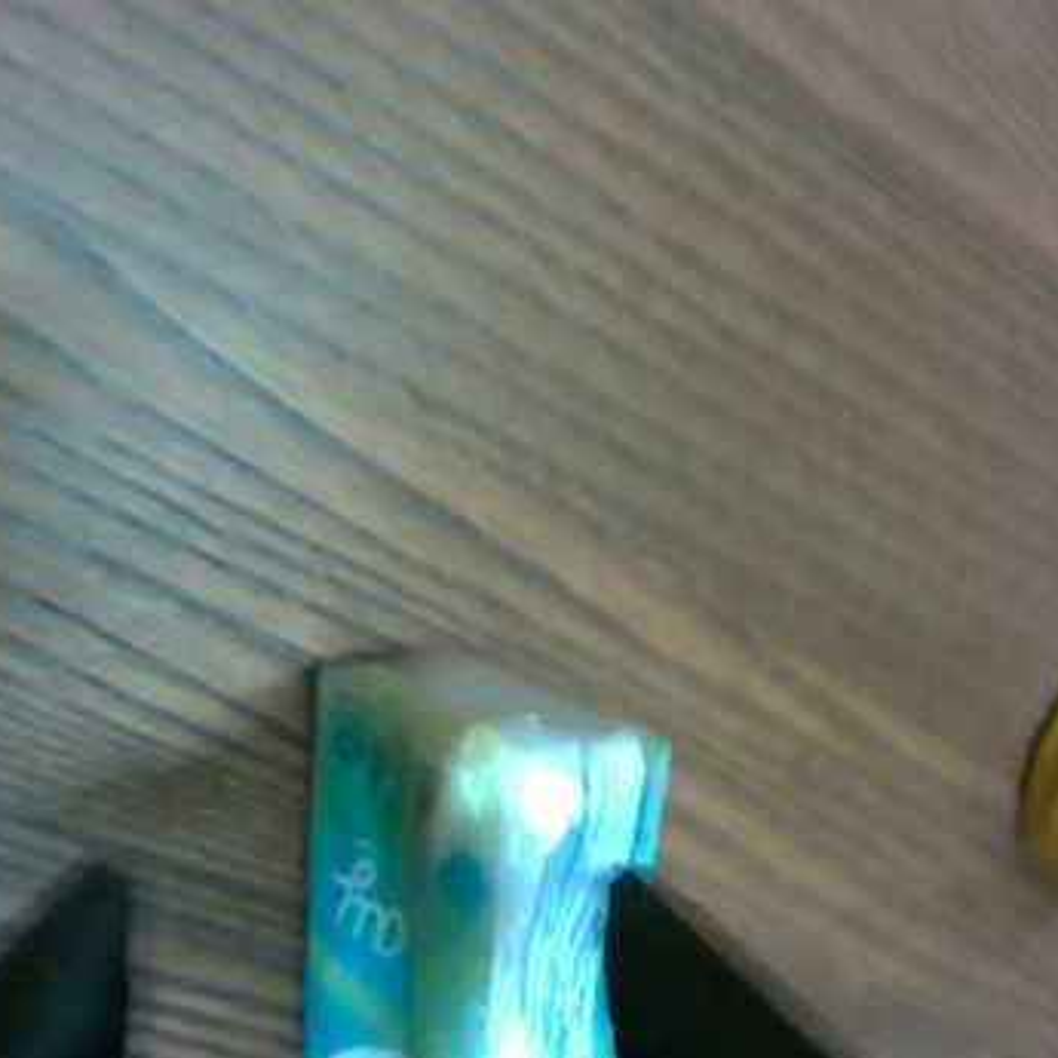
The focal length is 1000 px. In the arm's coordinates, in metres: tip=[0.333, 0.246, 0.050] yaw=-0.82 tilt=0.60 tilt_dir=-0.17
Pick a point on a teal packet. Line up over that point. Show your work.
Teal packet: pixel (486, 786)
Spot straight below the gripper: (207, 758)
Offset right in the image ≈ 0.015 m
Offset up in the image ≈ 0.008 m, ignoring height (the point only appears below the landing spot because of the viewpoint)
Image right, in the arm's axes = (cos(yaw), sin(yaw)) = (cos(-0.82), sin(-0.82)) = (0.682, -0.731)
Image up, in the arm's axes = (-sin(yaw), cos(yaw)) = (0.731, 0.682)
Move = offset right × image right + offset up × image up = 0.015 × (0.682, -0.731) + 0.008 × (0.731, 0.682) = (0.016, -0.006) m
New position = tip + move = (0.333, 0.246) + (0.016, -0.006) = (0.349, 0.240) m
Distance to move = √(0.016² + (-0.006)²) = 0.017 m
Already lined up (within 0.02 m)? 0.017 < 0.02, so yes
